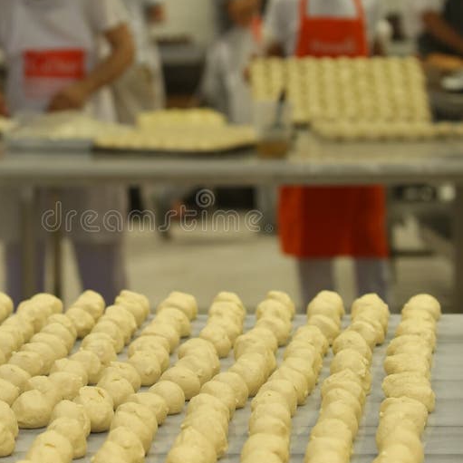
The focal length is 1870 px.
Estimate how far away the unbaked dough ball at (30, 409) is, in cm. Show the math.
Opposite edges: (11, 406), (53, 406)
Real span ≈ 4.1 cm
Apparent span = 53 − 11 = 42 px
Depth = focal length × real span / apparent span = 1870 × 4.1 / 42 = 182.5 cm
